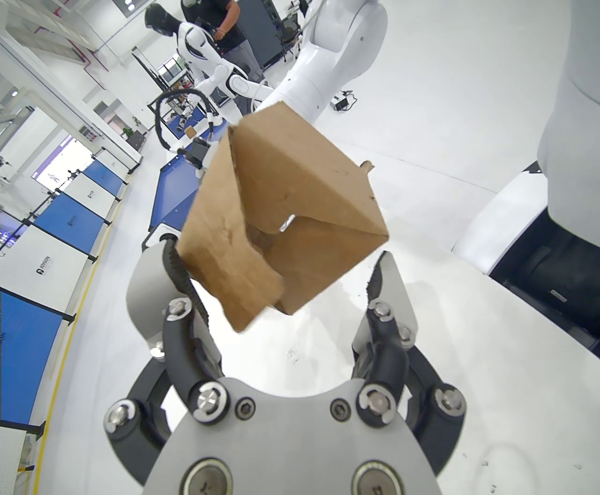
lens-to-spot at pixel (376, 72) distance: 2.44 meters
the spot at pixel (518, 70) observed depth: 1.40 meters
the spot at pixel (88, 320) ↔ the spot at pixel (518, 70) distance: 4.67 meters
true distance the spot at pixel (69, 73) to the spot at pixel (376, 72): 9.24 meters
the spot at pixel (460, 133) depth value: 1.35 meters
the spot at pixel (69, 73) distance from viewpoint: 6.07 meters
